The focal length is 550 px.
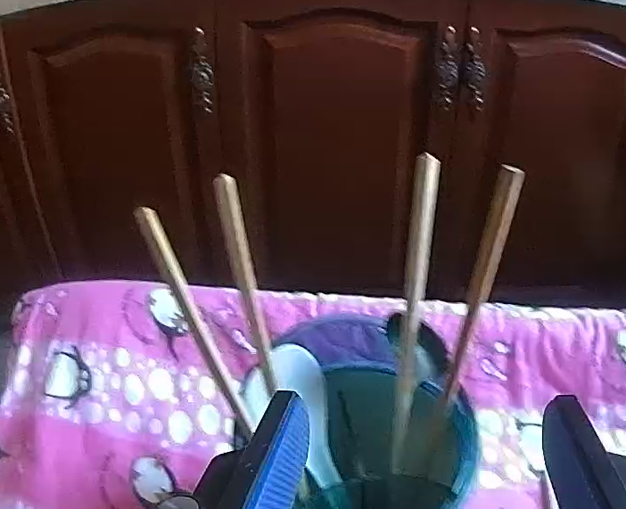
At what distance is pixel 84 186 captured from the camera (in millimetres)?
996

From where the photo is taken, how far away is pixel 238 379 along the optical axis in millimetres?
415

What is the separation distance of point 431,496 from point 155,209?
88.2 centimetres

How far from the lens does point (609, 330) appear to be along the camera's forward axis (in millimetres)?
391

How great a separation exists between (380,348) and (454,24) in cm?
67.7

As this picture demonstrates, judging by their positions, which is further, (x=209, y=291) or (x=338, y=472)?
(x=209, y=291)

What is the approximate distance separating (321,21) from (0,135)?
639 mm

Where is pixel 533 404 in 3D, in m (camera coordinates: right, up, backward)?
(0.167, -0.116, -0.386)

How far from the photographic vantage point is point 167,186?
994mm

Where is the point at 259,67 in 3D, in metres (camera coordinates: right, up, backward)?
(-0.096, 0.302, -0.859)

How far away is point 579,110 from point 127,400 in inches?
33.39

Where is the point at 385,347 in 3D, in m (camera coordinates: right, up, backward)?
(0.039, -0.050, -0.293)

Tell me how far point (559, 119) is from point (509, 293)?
40.3cm

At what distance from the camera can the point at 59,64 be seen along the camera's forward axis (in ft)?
2.80

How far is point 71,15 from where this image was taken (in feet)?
2.63

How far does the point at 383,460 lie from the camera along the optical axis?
28.8cm

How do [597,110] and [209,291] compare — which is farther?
[597,110]

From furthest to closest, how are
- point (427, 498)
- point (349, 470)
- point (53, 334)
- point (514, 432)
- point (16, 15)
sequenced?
point (16, 15), point (53, 334), point (514, 432), point (349, 470), point (427, 498)

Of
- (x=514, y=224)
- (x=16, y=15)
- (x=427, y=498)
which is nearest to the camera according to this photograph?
(x=427, y=498)

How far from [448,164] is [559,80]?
0.25 m

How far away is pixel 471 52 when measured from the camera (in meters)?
0.82

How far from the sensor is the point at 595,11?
757 mm
